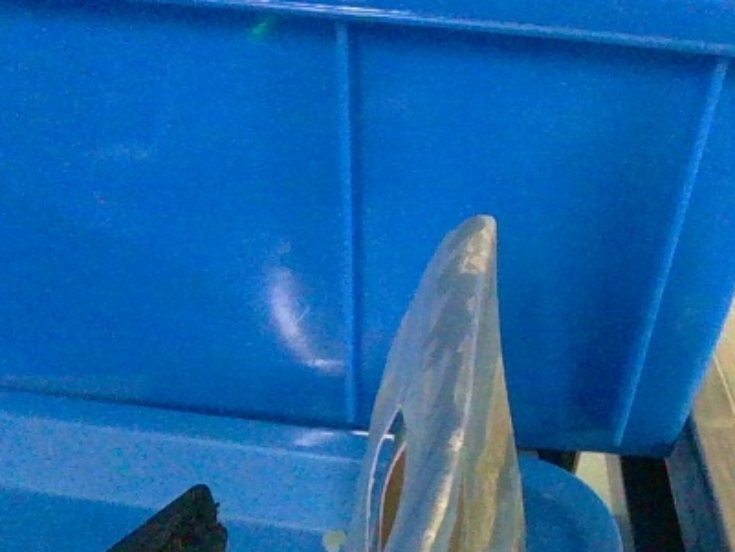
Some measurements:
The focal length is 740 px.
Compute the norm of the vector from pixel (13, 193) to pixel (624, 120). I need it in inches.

Around 7.3 in

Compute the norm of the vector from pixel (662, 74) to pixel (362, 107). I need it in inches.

Around 3.1 in

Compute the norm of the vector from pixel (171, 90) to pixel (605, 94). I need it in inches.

Around 4.6 in

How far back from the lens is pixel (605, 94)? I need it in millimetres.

Around 193 mm

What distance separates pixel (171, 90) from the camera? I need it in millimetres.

Around 214 mm

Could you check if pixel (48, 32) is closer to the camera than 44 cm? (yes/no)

Yes

